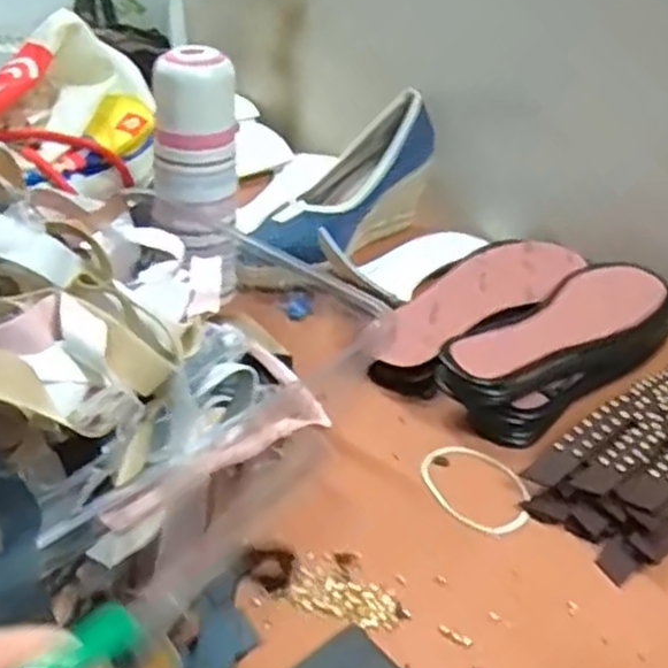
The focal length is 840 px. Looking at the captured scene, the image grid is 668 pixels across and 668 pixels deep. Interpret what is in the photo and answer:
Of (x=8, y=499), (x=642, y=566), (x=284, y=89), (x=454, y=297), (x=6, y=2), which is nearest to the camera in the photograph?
(x=8, y=499)

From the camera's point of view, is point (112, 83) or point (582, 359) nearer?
point (582, 359)

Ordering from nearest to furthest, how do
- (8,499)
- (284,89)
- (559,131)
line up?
(8,499), (559,131), (284,89)

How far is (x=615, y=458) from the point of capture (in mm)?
543

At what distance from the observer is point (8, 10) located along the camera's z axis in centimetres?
111.2

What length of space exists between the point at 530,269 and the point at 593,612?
33.1 centimetres

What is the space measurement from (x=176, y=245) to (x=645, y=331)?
1.151ft

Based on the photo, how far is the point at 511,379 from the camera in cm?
57.2

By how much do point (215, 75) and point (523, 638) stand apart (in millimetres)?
410

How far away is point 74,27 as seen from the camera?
0.715 metres

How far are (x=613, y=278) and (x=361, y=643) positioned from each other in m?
0.367

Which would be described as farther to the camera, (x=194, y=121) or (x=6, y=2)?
(x=6, y=2)

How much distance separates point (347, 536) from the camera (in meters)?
0.508

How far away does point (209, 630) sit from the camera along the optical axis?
382 millimetres

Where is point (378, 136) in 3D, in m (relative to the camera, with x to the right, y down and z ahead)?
(0.041, -0.180, 0.763)

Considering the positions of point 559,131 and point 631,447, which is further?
point 559,131

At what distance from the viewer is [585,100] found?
0.757 meters

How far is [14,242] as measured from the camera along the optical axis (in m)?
0.384

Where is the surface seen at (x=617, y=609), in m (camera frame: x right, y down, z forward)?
(0.152, 0.148, 0.484)

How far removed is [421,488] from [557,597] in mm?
102

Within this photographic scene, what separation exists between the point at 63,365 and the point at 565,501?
1.029 ft

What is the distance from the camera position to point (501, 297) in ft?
2.259

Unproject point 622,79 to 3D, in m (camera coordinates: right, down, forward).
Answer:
(0.249, -0.221, 0.740)
